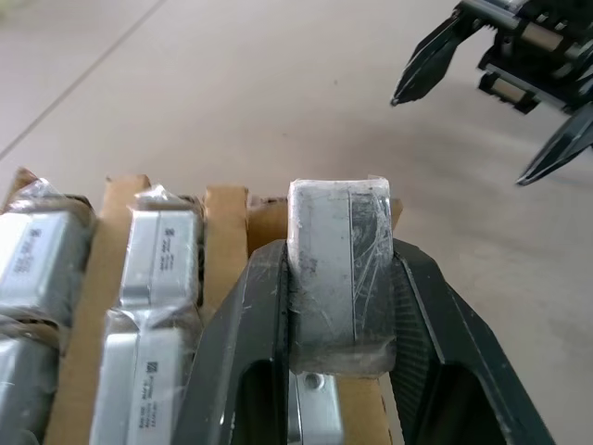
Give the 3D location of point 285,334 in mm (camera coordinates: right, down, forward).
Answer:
(-2, 20, 66)

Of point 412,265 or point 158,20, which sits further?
point 158,20

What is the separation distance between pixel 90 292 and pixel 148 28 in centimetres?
26.0

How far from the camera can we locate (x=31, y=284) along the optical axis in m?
0.116

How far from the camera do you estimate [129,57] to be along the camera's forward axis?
27.3cm

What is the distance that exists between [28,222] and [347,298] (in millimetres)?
121

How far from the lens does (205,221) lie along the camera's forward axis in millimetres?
151

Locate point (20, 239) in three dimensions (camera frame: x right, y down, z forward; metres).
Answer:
(-0.096, 0.005, 0.126)

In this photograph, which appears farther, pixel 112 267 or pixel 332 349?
pixel 112 267

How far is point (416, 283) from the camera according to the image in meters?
0.072

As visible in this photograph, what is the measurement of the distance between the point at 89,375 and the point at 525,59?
24.7cm

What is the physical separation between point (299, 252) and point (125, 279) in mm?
73

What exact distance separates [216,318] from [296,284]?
1.9cm

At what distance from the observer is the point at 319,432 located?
4.18 inches

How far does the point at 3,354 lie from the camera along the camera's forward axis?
103 millimetres

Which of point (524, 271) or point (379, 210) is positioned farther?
point (524, 271)

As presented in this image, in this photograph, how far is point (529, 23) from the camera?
183 mm

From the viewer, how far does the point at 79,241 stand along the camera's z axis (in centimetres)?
13.2

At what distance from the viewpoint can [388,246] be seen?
8.2 centimetres

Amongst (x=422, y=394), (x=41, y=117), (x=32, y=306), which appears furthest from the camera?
(x=41, y=117)

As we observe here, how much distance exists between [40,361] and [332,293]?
3.63 inches

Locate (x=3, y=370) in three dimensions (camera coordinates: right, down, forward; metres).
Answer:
(-0.082, 0.040, 0.101)

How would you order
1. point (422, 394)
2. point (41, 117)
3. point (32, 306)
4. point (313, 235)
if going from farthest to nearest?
point (41, 117), point (32, 306), point (313, 235), point (422, 394)
